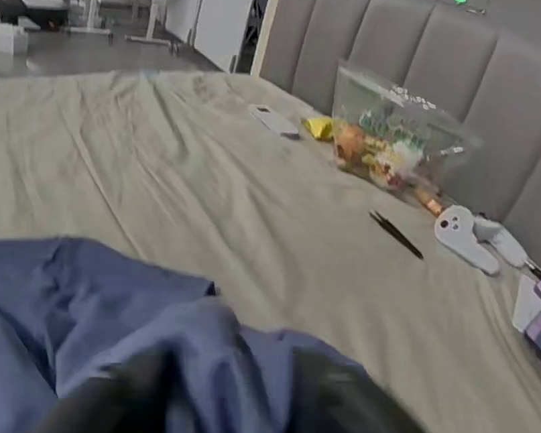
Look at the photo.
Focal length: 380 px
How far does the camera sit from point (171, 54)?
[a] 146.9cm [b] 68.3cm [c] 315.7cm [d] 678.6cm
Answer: [c] 315.7cm
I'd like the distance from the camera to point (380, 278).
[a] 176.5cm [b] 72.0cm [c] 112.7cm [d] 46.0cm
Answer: [d] 46.0cm
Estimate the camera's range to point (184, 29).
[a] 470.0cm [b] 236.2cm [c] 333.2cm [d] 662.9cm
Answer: [c] 333.2cm
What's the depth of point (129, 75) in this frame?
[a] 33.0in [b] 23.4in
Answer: [a] 33.0in
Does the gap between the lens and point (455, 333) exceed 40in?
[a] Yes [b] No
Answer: [b] No
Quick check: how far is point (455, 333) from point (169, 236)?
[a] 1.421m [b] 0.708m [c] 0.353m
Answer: [c] 0.353m
